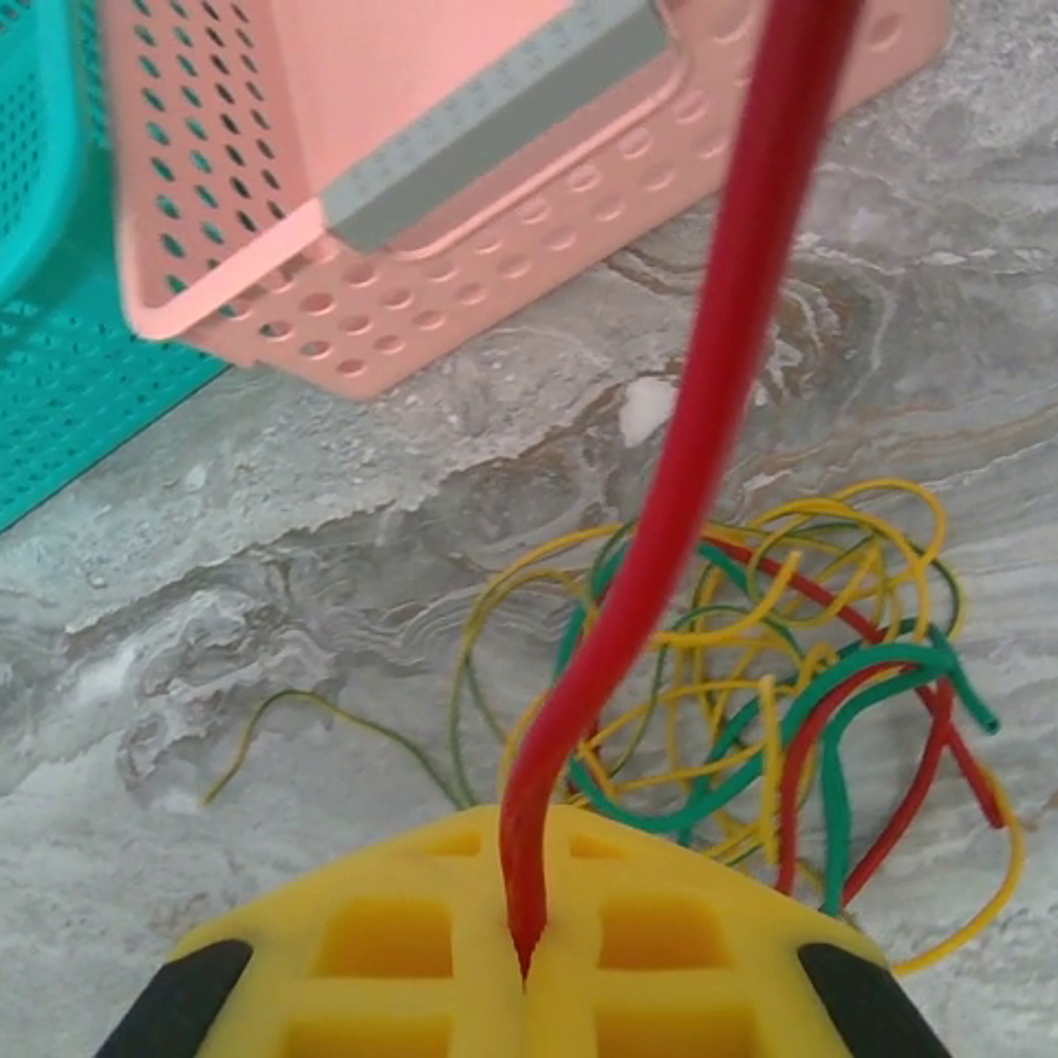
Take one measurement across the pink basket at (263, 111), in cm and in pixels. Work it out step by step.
Actual size ≈ 15.5 cm
Opposite edges: (120, 199), (697, 199)
Size in the image = 697 − 120 = 577 px
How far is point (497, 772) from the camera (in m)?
0.230
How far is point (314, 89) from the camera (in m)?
0.331
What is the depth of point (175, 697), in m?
0.300
